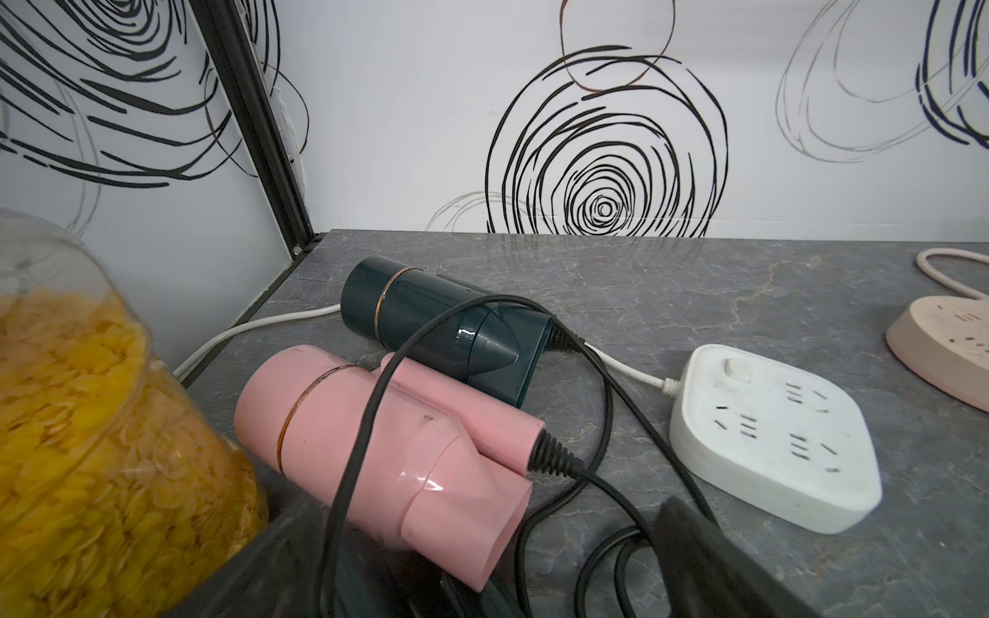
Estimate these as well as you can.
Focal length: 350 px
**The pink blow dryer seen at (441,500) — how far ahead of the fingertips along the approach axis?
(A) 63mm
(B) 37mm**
B

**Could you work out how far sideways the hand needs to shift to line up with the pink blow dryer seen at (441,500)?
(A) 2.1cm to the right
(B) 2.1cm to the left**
B

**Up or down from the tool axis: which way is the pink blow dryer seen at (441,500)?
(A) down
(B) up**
A

